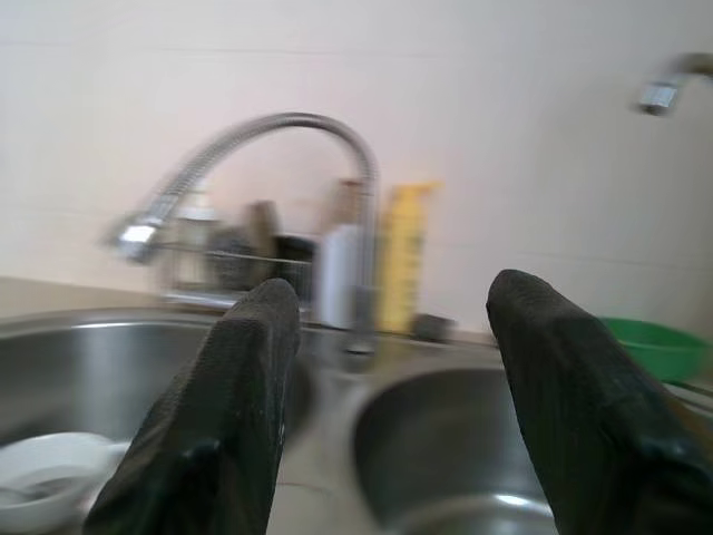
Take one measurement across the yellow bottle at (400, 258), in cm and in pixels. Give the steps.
Real size: about 19.0 cm
Endpoints: (387, 330), (414, 184)
Apparent size = sqrt((414 - 387)^2 + (330 - 184)^2) = 148 px
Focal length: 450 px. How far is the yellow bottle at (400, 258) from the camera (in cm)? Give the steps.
Distance = focal length * real size / apparent size = 450 * 19.0 / 148 = 57.8 cm
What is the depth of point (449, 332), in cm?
59.7
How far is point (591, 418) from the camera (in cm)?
6.0
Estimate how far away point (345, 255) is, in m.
0.562
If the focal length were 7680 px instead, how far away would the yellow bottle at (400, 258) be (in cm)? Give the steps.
Distance = focal length * real size / apparent size = 7680 * 19.0 / 148 = 985.9 cm
